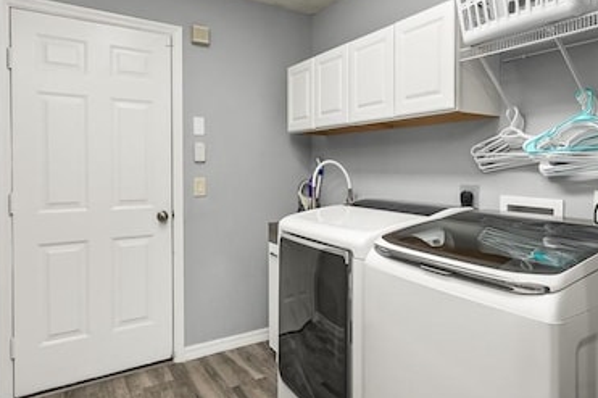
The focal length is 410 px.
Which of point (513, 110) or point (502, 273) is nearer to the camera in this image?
point (502, 273)

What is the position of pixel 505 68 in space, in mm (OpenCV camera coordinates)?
(979, -617, 1803)

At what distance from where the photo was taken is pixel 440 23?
173 cm

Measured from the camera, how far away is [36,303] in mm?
2592

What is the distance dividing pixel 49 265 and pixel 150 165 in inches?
30.4

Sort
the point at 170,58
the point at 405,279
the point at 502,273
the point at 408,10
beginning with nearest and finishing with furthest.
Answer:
the point at 502,273
the point at 405,279
the point at 408,10
the point at 170,58

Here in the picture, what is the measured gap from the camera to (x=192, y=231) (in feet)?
9.69

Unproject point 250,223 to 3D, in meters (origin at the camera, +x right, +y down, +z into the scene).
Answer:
(-0.33, 0.17, 3.15)

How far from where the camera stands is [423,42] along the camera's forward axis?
1.83m

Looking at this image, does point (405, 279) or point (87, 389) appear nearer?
point (405, 279)

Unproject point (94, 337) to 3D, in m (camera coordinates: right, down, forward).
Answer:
(-1.19, 0.81, 2.74)

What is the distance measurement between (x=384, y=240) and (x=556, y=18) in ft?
3.09

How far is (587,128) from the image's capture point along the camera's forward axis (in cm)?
140

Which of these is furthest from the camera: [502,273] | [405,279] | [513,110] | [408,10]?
[408,10]

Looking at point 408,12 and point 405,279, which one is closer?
point 405,279

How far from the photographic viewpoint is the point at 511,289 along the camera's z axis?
1023mm

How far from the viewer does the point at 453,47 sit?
5.56 ft

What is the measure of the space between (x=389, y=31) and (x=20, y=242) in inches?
90.5

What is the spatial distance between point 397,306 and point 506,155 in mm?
872

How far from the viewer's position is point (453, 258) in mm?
1191

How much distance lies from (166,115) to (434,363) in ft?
7.42

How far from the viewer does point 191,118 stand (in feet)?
9.46

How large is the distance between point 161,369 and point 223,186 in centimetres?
123
